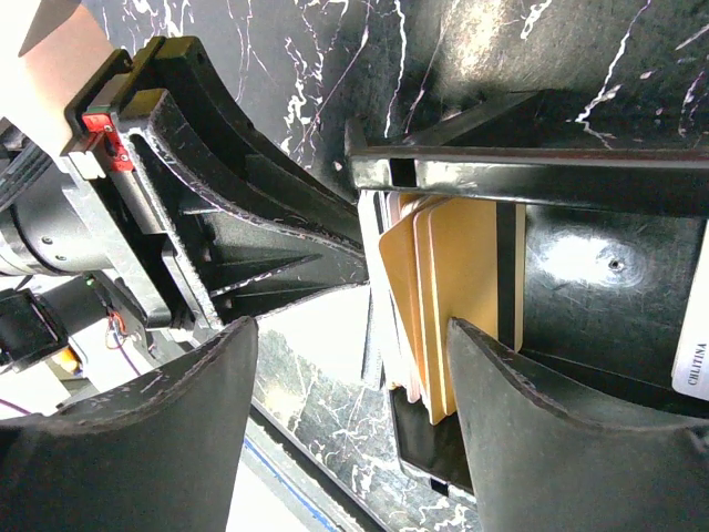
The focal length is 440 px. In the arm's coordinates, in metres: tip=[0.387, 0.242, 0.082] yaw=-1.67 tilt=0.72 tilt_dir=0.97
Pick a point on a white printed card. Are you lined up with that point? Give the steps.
White printed card: pixel (692, 344)
Going straight down, the gripper lands at: (375, 309)
Error right in the picture ≈ 0.096 m
Error up in the picture ≈ -0.008 m
Picture right, in the arm's axes = (cos(yaw), sin(yaw)) = (cos(-1.67), sin(-1.67)) = (-0.099, -0.995)
Picture up, in the arm's axes = (-sin(yaw), cos(yaw)) = (0.995, -0.099)
Move = error right × picture right + error up × picture up = 0.096 × (-0.099, -0.995) + (-0.008) × (0.995, -0.099) = (-0.017, -0.095) m
New position = tip + move = (0.387, 0.242) + (-0.017, -0.095) = (0.370, 0.147) m
Distance to move = √((-0.017)² + (-0.095)²) = 0.097 m
Lined up (within 0.02 m)? 0.097 ≥ 0.02, so no
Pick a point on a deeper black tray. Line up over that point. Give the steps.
Deeper black tray: pixel (532, 177)
Going straight down, the gripper lands at: (375, 309)
Error right in the picture ≈ 0.052 m
Error up in the picture ≈ 0.066 m
Picture right, in the arm's axes = (cos(yaw), sin(yaw)) = (cos(-1.67), sin(-1.67)) = (-0.099, -0.995)
Picture up, in the arm's axes = (-sin(yaw), cos(yaw)) = (0.995, -0.099)
Move = error right × picture right + error up × picture up = 0.052 × (-0.099, -0.995) + 0.066 × (0.995, -0.099) = (0.061, -0.058) m
New position = tip + move = (0.387, 0.242) + (0.061, -0.058) = (0.448, 0.184) m
Distance to move = √(0.061² + (-0.058)²) = 0.084 m
Lined up already (within 0.02 m)? 0.084 ≥ 0.02, so no
